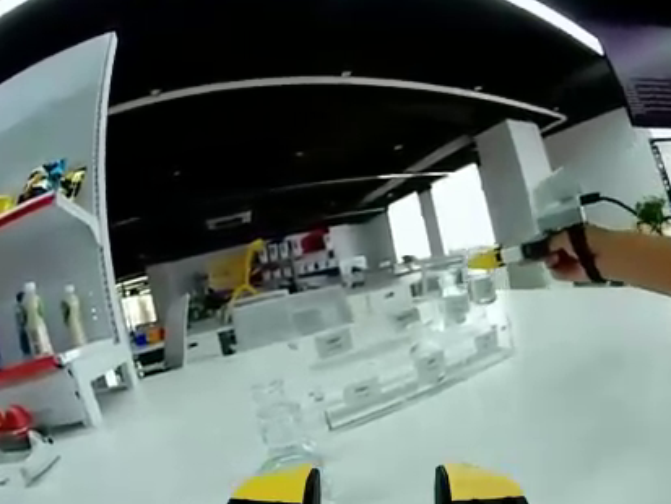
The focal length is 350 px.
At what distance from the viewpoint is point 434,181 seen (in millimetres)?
5653

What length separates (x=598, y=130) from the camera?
379.1 cm

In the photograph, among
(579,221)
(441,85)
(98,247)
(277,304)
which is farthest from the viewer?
(441,85)

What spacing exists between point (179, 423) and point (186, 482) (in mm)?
235

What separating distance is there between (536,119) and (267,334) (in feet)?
16.333

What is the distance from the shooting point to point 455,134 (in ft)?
15.310

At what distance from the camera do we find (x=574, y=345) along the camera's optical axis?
1.444ft

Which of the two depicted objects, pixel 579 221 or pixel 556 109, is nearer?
pixel 579 221

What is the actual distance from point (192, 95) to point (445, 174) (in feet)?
13.829

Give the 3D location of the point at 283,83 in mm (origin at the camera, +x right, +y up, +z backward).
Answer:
(-499, 1532, -2844)

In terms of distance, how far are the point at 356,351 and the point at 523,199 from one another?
441.1 centimetres

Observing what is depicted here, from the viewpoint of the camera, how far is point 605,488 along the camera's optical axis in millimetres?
141

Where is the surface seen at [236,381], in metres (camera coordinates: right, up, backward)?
(-0.237, -0.292, -0.739)

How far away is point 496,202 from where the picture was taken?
4510mm

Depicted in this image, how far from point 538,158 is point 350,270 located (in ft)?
11.133

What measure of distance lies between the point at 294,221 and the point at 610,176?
197.97 inches

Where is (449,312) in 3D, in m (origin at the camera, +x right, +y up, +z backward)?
(0.179, -0.094, -0.517)

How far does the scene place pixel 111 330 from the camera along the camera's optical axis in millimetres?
860

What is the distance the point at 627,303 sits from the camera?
1.836 feet

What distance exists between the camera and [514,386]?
14.75 inches

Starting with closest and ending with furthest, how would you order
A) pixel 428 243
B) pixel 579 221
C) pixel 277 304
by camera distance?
pixel 579 221 < pixel 277 304 < pixel 428 243

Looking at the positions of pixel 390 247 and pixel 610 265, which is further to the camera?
pixel 390 247

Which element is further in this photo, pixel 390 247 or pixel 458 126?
pixel 390 247
